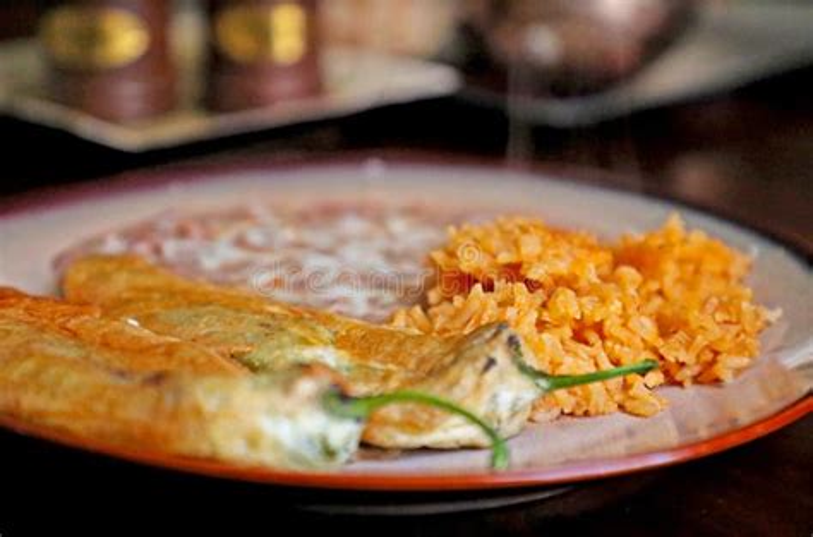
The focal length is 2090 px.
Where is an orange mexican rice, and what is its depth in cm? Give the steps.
Pixel: (599, 306)
Edges: (397, 313), (764, 326)
Size in pixels = sqrt((764 - 397)^2 + (326 - 313)^2) = 367 px
True size: about 10.2 cm
Distance from the camera = focal length * true size / size in pixels = 2090 * 10.2 / 367 = 58.1 cm
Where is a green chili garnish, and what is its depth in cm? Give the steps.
Pixel: (417, 398)
Edges: (328, 392), (505, 441)
Size in pixels = sqrt((505 - 328)^2 + (441 - 392)^2) = 184 px
True size: about 4.3 cm
Distance from the camera = focal length * true size / size in pixels = 2090 * 4.3 / 184 = 48.8 cm
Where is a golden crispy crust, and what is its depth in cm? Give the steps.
Pixel: (331, 338)
Edges: (67, 273), (527, 410)
Size in pixels = sqrt((527 - 67)^2 + (410 - 273)^2) = 480 px
True size: about 12.6 cm
Distance from the camera = focal length * true size / size in pixels = 2090 * 12.6 / 480 = 54.9 cm
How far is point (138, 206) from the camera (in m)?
0.714
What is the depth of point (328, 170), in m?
0.757
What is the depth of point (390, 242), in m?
0.697
